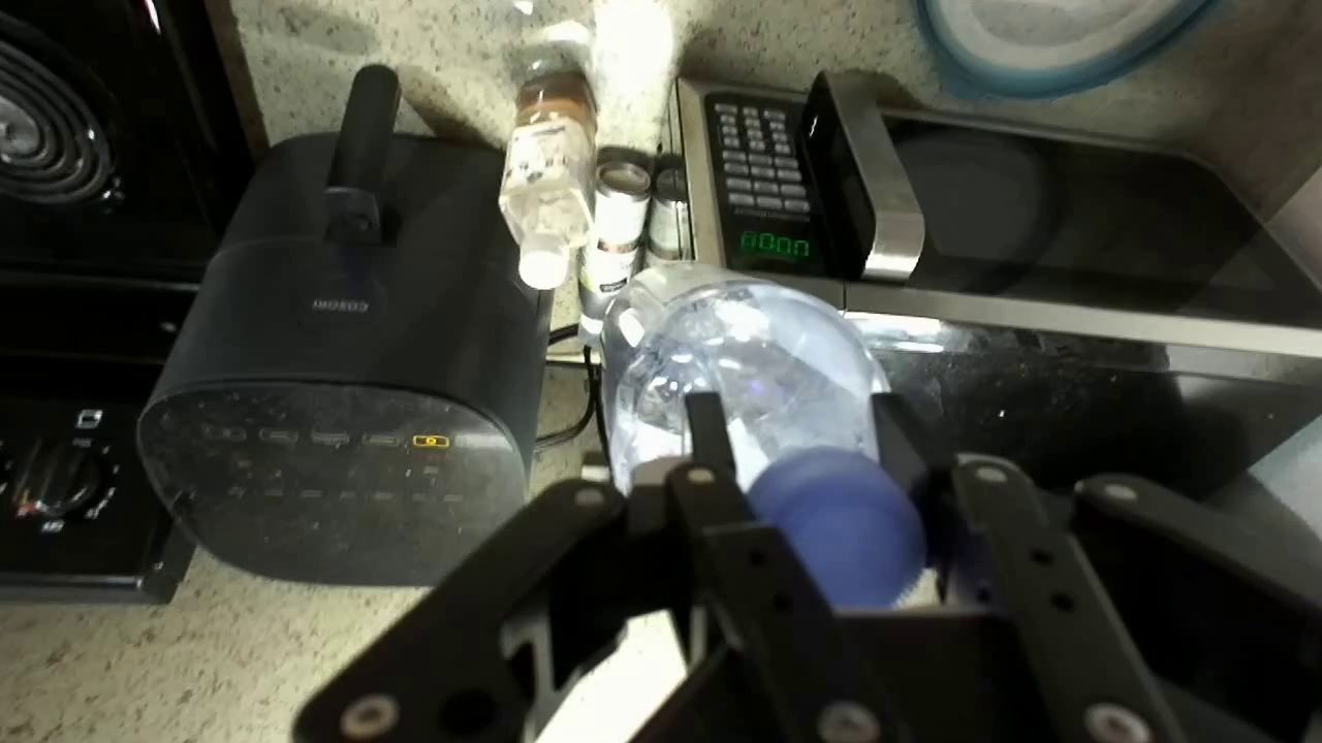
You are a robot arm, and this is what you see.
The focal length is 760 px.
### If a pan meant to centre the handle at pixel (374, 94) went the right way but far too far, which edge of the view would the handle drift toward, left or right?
right

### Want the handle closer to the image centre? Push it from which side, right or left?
left

